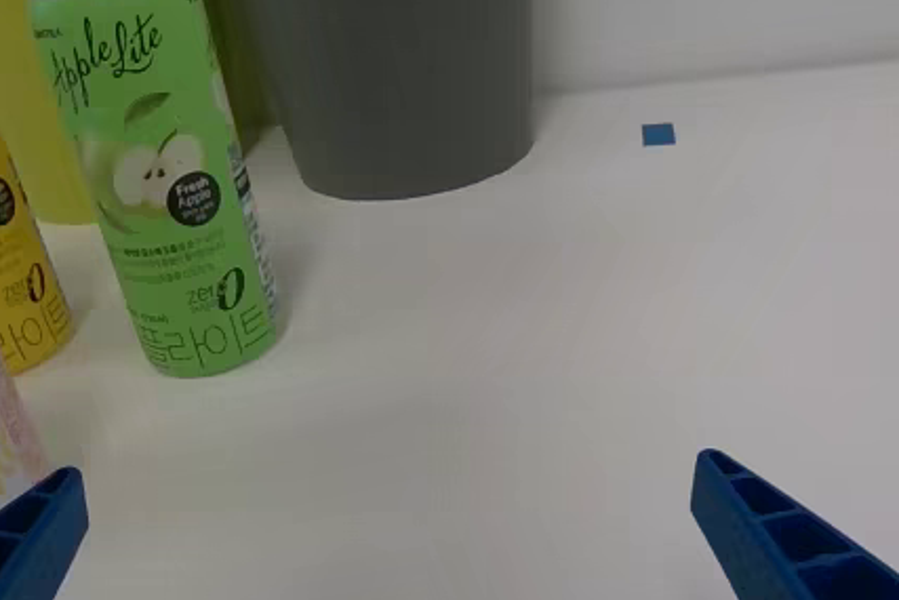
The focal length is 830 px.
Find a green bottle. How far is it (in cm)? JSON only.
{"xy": [129, 53], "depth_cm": 28.8}
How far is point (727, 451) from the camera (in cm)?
25.8
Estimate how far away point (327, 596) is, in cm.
23.3
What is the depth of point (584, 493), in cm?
25.2
